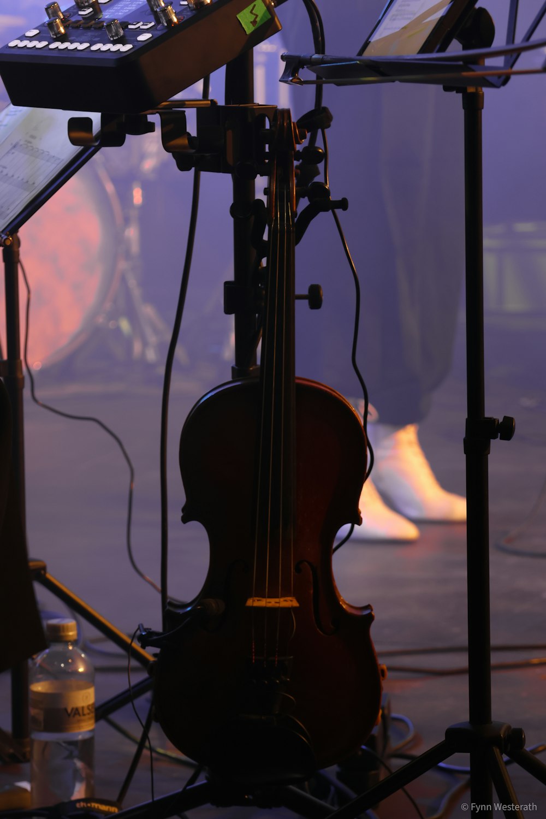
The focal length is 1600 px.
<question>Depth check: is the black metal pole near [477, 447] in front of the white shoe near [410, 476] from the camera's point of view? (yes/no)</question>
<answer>Yes.</answer>
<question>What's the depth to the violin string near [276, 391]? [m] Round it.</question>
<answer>1.36 m.</answer>
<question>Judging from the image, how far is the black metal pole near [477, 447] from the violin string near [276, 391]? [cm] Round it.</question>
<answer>18 cm.</answer>
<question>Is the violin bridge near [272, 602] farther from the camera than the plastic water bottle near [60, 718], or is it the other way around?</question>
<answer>The plastic water bottle.</answer>
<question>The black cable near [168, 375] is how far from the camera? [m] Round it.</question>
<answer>1.59 m.</answer>
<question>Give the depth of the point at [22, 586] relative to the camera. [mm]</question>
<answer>1499 mm.</answer>
